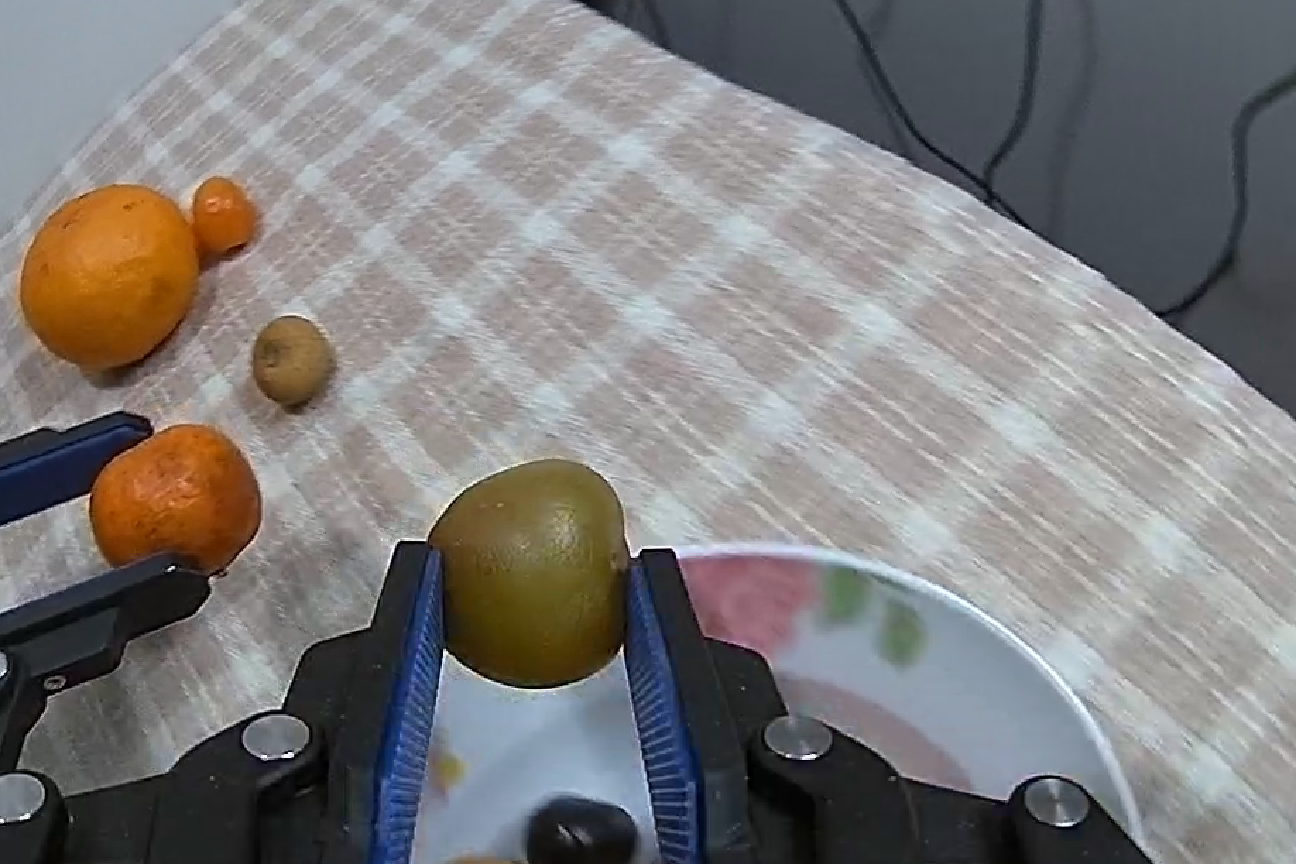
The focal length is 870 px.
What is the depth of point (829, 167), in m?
0.252
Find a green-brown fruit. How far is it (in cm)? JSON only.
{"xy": [530, 541], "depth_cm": 11.8}
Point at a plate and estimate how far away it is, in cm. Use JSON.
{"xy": [907, 668], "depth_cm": 15.6}
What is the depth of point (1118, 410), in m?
0.187
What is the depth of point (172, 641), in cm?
24.6
